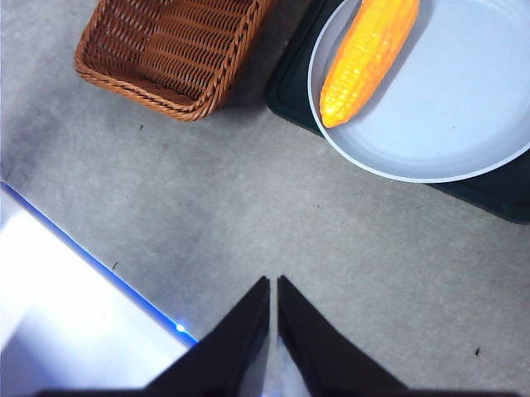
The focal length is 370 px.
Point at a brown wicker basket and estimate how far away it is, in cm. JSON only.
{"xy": [171, 55], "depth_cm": 41.7}
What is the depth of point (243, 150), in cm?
37.5
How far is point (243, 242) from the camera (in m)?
0.354
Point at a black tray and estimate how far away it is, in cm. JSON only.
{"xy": [501, 190], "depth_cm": 28.6}
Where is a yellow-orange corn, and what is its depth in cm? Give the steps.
Location: (374, 40)
Opposite edges: (339, 46), (388, 70)
Size in pixels = √((388 − 339)² + (70 − 46)²) = 55 px
True size ≈ 4.5 cm
Distance from the camera = focal length × true size / size in pixels = 370 × 4.5 / 55 = 30.3 cm
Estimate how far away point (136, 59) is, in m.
0.436
